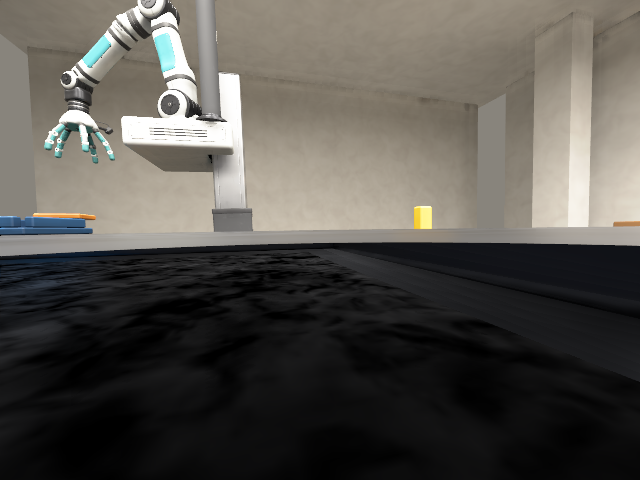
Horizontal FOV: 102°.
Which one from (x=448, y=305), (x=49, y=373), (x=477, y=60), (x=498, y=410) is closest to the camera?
(x=498, y=410)

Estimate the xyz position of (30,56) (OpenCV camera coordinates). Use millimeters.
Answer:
(-5562, -3525, 4957)

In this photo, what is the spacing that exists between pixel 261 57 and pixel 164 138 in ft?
19.35

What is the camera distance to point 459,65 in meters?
5.74

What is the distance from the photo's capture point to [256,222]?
241.08 inches

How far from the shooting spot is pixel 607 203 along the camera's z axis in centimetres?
481.0

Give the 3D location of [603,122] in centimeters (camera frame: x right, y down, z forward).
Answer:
(531.2, -220.2, 483.5)

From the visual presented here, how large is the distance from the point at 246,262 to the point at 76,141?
23.112ft

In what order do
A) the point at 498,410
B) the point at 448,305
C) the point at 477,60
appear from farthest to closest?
1. the point at 477,60
2. the point at 448,305
3. the point at 498,410

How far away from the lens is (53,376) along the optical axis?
0.09 meters

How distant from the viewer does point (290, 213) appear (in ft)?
20.73

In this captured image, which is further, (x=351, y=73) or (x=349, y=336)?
(x=351, y=73)

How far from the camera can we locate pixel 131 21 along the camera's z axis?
2.884ft

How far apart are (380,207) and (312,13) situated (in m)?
4.28

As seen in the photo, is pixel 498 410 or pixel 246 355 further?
pixel 246 355

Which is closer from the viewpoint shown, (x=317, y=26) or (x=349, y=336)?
(x=349, y=336)

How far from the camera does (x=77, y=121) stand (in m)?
0.92

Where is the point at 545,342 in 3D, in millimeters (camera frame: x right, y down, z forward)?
(99, 45, 113)

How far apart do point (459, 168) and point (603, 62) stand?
3209mm

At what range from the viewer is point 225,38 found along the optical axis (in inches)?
189.93

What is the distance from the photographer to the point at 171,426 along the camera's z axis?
6.8cm

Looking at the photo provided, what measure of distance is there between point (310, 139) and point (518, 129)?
5.14m

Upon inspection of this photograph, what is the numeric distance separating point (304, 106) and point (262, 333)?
7026 mm
